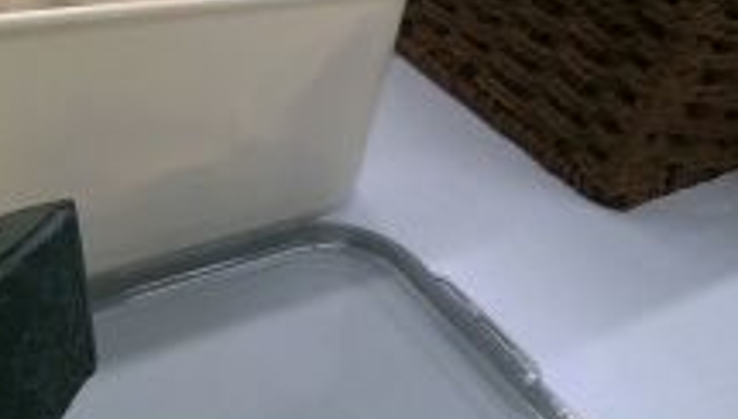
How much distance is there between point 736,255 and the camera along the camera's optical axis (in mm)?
249

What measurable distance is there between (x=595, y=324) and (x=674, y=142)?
8.4 cm

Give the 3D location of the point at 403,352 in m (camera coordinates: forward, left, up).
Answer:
(0.188, -0.009, -0.036)

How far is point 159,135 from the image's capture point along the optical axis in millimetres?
172

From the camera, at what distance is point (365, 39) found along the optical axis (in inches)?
7.53

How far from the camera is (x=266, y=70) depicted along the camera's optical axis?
178 mm

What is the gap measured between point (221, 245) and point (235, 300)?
18 millimetres

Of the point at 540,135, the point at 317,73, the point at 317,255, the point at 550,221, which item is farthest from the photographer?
the point at 540,135

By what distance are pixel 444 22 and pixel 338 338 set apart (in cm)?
16.1

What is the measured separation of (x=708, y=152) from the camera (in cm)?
26.9

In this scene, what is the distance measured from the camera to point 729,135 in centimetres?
27.1

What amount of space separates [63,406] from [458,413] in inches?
4.37

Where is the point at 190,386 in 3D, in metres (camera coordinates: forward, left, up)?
(0.170, 0.041, -0.040)

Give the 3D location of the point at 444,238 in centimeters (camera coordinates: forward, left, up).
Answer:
(23.0, -2.3, -0.9)

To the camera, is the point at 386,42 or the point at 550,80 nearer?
the point at 386,42

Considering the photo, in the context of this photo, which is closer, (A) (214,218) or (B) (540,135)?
(A) (214,218)

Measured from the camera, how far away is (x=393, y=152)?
26.7 cm

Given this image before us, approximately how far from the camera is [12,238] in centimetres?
7.7

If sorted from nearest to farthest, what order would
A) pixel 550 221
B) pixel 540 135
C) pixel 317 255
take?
pixel 317 255, pixel 550 221, pixel 540 135

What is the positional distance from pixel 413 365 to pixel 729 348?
95mm

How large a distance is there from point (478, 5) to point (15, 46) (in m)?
0.187

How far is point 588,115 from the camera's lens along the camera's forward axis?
256mm
